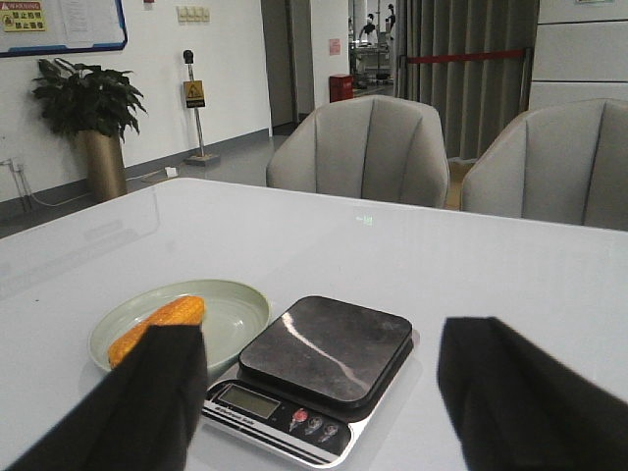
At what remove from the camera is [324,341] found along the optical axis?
18.61 inches

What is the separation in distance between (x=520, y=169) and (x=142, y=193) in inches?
33.99

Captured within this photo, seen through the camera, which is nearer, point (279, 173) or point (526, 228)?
point (526, 228)

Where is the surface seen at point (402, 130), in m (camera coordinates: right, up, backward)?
(0.230, 0.234, -1.216)

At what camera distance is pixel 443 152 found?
1137 mm

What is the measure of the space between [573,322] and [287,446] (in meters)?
0.367

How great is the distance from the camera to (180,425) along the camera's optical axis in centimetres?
8.7

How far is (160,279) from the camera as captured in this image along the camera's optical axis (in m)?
0.713

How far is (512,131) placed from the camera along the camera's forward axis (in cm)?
109.2

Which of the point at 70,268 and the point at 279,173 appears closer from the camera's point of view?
the point at 70,268

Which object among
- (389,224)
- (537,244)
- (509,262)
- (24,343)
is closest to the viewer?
(24,343)

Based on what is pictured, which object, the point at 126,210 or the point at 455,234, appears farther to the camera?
the point at 126,210

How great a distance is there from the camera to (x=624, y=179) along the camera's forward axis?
99.5 cm

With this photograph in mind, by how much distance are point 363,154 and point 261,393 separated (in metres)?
0.953

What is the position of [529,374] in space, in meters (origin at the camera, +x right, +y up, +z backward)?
(0.041, -0.028, -0.091)

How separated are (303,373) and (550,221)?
33.69 inches

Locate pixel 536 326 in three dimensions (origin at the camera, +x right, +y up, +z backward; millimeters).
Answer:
(253, -115, -547)

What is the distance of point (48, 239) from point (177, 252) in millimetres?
275

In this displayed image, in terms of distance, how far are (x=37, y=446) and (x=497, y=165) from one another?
1.118 meters

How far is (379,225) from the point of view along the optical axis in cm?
86.6

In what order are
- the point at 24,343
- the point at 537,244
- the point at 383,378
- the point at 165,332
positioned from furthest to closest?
1. the point at 537,244
2. the point at 24,343
3. the point at 383,378
4. the point at 165,332

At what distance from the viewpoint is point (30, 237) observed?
0.901m

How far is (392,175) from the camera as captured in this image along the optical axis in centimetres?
123.6
